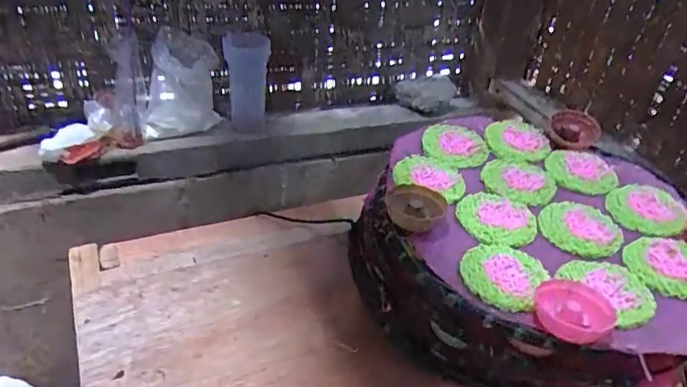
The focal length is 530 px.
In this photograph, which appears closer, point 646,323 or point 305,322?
point 646,323

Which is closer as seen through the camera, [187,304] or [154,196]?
[187,304]

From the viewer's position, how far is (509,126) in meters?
0.688

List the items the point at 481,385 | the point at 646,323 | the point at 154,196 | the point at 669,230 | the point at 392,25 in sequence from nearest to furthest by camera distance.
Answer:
the point at 646,323 < the point at 481,385 < the point at 669,230 < the point at 154,196 < the point at 392,25

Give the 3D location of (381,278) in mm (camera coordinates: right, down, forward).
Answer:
(40, 90, 559)

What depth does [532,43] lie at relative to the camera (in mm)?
1172

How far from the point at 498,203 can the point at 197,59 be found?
610 millimetres

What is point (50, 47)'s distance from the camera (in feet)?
2.766

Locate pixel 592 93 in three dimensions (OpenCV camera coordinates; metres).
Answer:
(0.486, -0.195, 1.031)

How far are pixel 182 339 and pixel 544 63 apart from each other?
91.2cm

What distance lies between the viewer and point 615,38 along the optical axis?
37.65 inches

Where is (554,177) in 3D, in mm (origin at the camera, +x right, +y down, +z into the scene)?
(244, -18, 610)

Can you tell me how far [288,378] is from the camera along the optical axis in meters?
0.484

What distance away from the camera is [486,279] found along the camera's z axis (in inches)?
18.48

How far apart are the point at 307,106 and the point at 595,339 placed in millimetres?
834

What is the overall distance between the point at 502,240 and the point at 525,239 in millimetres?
25

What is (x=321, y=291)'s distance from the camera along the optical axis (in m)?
0.578

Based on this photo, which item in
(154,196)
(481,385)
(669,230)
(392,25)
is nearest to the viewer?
(481,385)

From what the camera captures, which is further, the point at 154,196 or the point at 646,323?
the point at 154,196

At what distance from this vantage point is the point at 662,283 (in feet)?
1.588

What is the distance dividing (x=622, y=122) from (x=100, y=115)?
919 millimetres

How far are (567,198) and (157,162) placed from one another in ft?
2.201

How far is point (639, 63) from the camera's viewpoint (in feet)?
3.043
